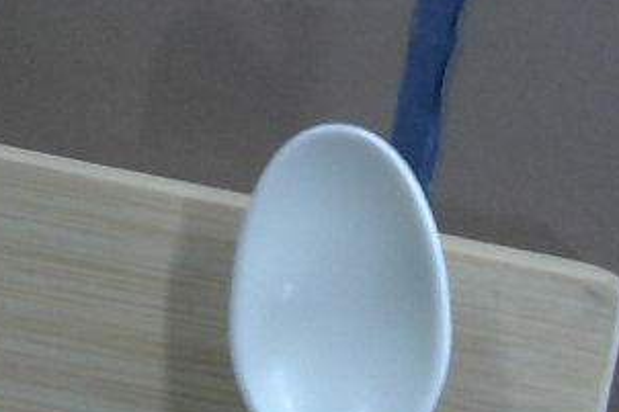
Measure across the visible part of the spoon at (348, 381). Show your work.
True size ~ 3.2 cm
Edge pixels: (238, 381), (443, 381)
Size in pixels = 443 - 238 = 205 px
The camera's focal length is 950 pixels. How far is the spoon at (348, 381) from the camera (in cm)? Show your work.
Distance from the camera = focal length * true size / size in pixels = 950 * 3.2 / 205 = 14.8 cm
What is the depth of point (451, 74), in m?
0.179
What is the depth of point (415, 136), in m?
0.179
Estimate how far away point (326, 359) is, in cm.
14.9
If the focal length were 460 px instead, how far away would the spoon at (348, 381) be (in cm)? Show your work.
Distance from the camera = focal length * true size / size in pixels = 460 * 3.2 / 205 = 7.2 cm
